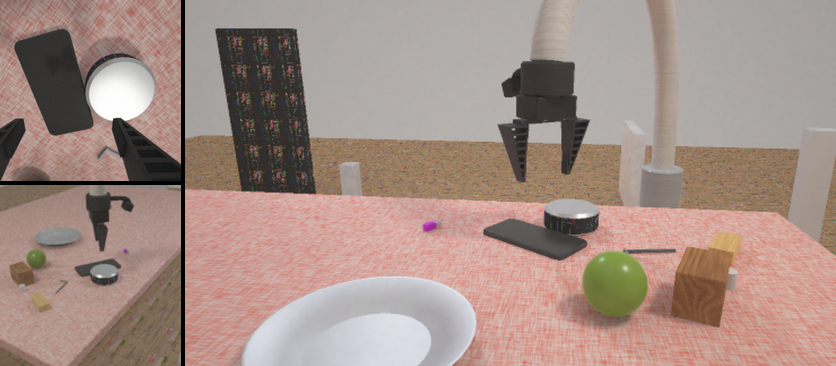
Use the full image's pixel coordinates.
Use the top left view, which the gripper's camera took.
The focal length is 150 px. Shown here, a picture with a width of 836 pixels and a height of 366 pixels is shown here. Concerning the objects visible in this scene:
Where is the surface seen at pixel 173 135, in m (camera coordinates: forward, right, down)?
(0.258, 0.135, 0.073)

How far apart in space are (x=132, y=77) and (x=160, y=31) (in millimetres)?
71

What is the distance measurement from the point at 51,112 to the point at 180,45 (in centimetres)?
19.4

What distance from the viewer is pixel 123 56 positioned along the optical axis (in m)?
0.18

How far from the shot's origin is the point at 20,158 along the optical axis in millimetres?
263

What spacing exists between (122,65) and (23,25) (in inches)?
4.98

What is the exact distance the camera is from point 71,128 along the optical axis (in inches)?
9.16

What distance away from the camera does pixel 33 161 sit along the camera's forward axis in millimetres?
267

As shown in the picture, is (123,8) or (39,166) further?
(39,166)

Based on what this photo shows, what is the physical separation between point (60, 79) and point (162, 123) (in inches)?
6.75

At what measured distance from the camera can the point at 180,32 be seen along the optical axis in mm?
195

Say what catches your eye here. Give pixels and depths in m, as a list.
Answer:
- hex key (109, 150): 0.258 m
- phone (55, 81): 0.202 m
- can (119, 87): 0.181 m

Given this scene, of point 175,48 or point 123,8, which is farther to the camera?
point 175,48

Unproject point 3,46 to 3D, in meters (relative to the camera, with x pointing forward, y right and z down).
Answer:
(0.188, -0.112, -0.056)

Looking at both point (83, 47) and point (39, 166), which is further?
point (39, 166)

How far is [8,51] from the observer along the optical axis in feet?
0.62

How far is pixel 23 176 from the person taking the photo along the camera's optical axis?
0.923ft

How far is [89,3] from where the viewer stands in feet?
0.58
